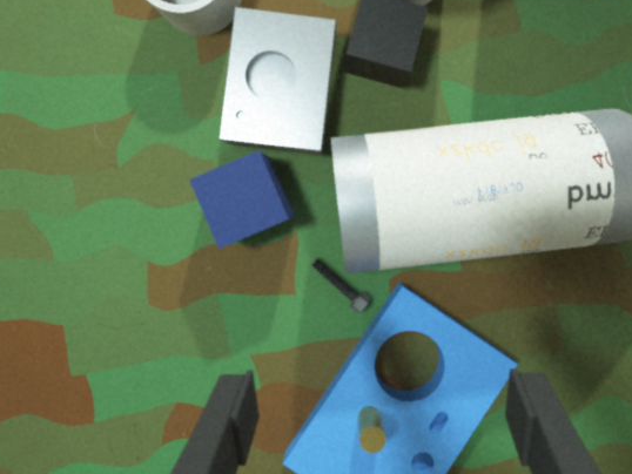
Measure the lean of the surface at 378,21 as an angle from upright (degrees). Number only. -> 90
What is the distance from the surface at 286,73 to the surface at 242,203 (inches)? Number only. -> 3
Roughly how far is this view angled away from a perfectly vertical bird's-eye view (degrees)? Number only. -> 5
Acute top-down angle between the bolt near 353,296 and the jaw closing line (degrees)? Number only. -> 43
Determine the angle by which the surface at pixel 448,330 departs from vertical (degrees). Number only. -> 90
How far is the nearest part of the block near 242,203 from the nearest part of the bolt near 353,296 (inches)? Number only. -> 1
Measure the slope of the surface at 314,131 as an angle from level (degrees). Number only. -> 0
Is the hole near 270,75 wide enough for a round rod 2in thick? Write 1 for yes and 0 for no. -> 0
